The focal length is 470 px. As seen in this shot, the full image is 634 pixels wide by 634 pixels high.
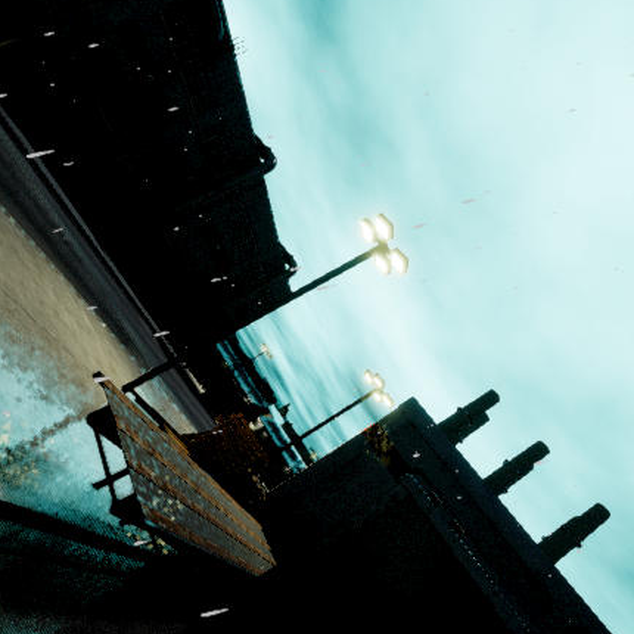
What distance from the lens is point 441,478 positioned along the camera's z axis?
2258 cm

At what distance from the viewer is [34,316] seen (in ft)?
34.1

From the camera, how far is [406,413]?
24466 millimetres

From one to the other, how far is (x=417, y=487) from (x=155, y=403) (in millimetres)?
16767

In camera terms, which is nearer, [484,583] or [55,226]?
[484,583]

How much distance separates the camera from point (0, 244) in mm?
11233

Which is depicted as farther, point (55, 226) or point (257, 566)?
point (55, 226)

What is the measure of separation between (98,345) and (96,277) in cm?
1331

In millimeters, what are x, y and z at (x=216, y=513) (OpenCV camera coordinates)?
(-1915, 3779, 8746)

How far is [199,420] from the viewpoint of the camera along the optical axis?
118ft

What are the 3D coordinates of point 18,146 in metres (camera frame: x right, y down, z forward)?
(-16.14, -9.06, 26.88)

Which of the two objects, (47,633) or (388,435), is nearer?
(47,633)

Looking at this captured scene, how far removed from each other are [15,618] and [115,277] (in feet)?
113

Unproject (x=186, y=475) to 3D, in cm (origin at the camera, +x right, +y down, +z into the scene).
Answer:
(-221, 272, 787)

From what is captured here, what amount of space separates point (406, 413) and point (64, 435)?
62.5ft

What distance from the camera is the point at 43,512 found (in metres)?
5.78

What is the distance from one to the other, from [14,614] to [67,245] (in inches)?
846

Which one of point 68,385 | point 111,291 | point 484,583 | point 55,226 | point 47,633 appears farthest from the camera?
point 111,291

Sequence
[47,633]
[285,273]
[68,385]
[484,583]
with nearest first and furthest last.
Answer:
[484,583], [47,633], [68,385], [285,273]

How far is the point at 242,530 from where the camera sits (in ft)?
35.3

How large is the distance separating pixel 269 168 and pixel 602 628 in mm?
37451

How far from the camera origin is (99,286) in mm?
25736

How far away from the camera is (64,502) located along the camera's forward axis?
6.52 meters
